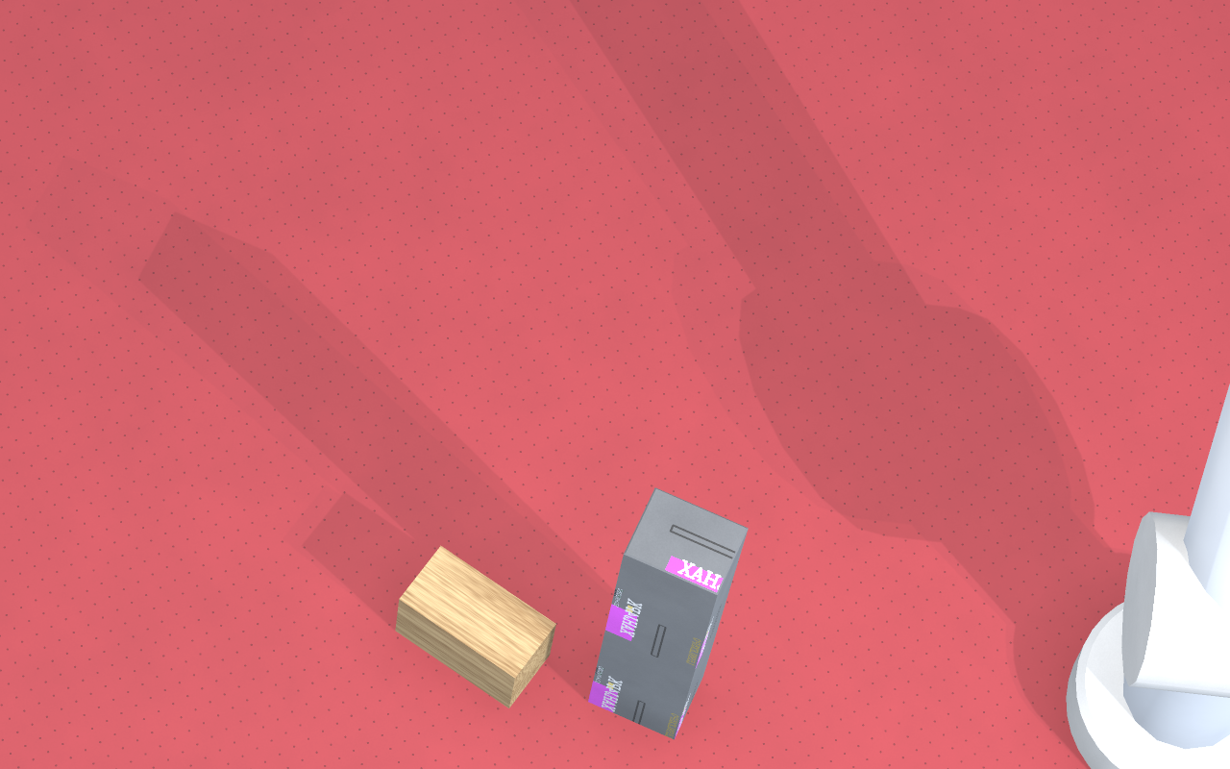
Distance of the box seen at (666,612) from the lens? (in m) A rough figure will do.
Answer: 2.1 m
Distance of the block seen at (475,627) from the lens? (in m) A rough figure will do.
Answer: 2.2 m
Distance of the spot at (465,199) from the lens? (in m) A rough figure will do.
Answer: 2.3 m
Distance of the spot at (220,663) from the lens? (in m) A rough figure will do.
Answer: 2.2 m
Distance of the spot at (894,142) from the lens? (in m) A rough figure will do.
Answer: 2.4 m
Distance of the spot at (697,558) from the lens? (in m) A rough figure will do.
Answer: 2.0 m
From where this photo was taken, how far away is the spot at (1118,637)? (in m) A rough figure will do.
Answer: 2.2 m
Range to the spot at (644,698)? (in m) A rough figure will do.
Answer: 2.2 m
